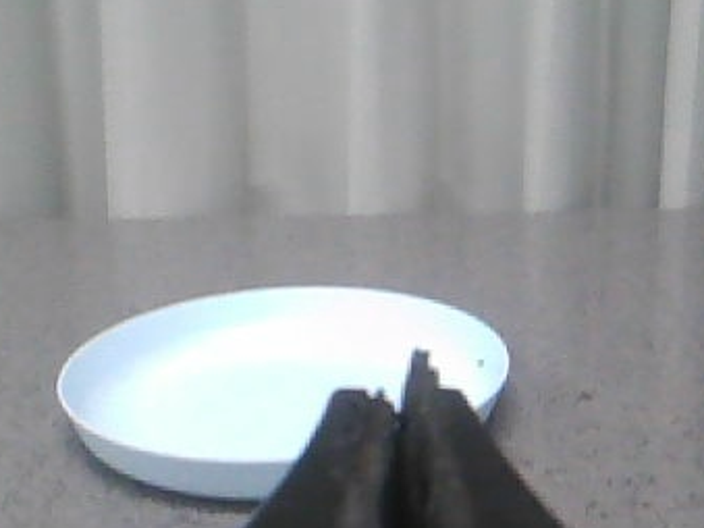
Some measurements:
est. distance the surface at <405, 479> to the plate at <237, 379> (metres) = 0.360
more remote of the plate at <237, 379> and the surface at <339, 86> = surface at <339, 86>
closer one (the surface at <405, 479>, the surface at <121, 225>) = surface at <405, 479>
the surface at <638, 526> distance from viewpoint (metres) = 0.336
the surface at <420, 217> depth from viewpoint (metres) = 0.766
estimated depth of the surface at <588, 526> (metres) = 0.338
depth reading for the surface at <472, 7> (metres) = 0.735
